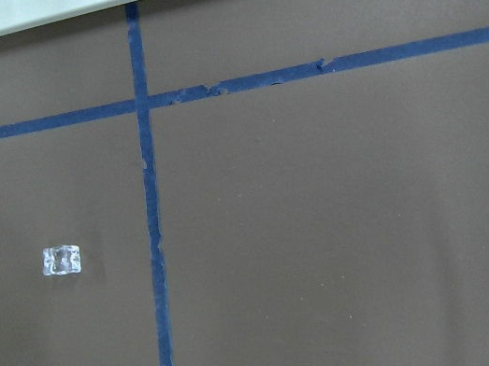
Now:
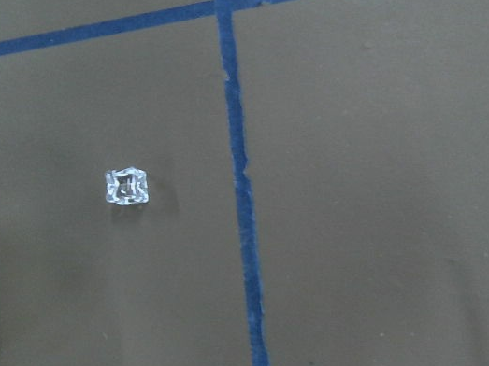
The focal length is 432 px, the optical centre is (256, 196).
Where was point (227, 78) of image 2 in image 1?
[145, 166]
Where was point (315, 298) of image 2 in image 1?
[215, 353]
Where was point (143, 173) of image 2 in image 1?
[76, 247]
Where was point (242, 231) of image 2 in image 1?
[157, 296]
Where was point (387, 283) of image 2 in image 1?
[273, 341]
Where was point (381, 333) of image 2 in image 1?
out of view
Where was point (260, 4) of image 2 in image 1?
[172, 102]
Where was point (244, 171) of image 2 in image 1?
[158, 245]
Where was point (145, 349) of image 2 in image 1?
out of view
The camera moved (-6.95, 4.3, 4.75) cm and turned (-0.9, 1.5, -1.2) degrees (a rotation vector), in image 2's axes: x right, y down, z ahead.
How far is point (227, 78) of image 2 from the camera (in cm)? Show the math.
Same point in image 1: (145, 166)
Lens distortion: small
Corrected for the turn = (145, 166) rotated by (0.9, -1.5, 1.2) degrees = (133, 156)
Disparity in x = 133 - 227 = -94 px
Pixels from centre = 133 - 256 = -123 px
Depth = (focal length * move right - pixels from centre * move ahead) / disparity = (432 * (-6.95) - (-123) * 4.75) / (-94) = (-3002.4 - (-584.25)) / (-94) = -2418.15 / (-94) = 25.7 cm
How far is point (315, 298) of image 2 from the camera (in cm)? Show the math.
Same point in image 1: (215, 353)
Lens distortion: small
Corrected for the turn = (215, 353) rotated by (0.9, -1.5, 1.2) degrees = (201, 345)
Disparity in x = 201 - 315 = -114 px
Pixels from centre = 201 - 256 = -55 px
Depth = (focal length * move right - pixels from centre * move ahead) / disparity = (432 * (-6.95) - (-55) * 4.75) / (-114) = (-3002.4 - (-261.25)) / (-114) = -2741.15 / (-114) = 24.0 cm
